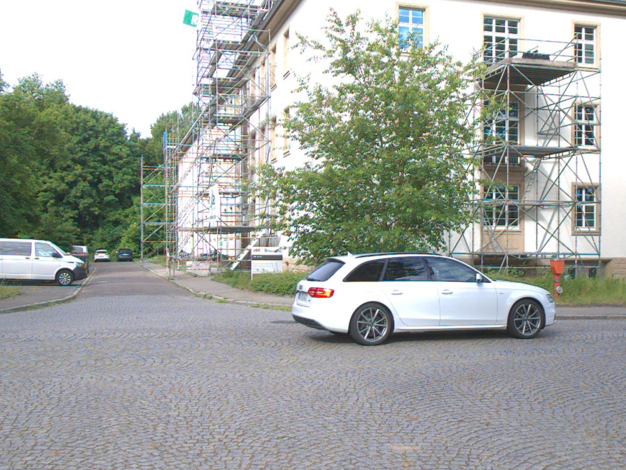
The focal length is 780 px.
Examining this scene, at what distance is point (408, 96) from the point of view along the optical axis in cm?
2431

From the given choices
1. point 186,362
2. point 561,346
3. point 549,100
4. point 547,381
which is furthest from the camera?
point 549,100

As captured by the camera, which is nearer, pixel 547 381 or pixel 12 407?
pixel 12 407

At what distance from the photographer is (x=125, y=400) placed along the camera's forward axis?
7.97 m

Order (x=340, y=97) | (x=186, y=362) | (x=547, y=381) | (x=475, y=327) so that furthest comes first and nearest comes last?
(x=340, y=97) > (x=475, y=327) > (x=186, y=362) > (x=547, y=381)

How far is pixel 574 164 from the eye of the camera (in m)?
34.6

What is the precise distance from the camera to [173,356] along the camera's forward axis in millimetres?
11151

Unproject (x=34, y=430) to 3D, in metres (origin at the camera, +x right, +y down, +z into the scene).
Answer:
(-2.29, 1.54, 6.61)

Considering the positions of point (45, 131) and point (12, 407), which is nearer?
point (12, 407)

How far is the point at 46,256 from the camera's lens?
116 ft

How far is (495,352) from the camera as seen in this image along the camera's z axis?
1149cm

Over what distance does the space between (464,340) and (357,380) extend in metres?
4.04

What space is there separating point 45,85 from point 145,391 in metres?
59.1

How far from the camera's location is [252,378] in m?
9.12

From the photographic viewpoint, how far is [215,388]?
845 cm

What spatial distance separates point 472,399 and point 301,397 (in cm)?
176

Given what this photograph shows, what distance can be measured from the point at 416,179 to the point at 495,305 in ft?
49.3

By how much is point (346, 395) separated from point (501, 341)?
5.20 metres

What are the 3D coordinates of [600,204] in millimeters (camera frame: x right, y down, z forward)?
(13018, -1331, 34768)

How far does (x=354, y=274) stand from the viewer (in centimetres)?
1251

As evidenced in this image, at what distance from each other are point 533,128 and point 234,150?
19.2 m

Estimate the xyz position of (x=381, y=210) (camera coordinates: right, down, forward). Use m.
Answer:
(2.39, -0.81, 27.32)

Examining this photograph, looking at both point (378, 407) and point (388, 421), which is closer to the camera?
point (388, 421)
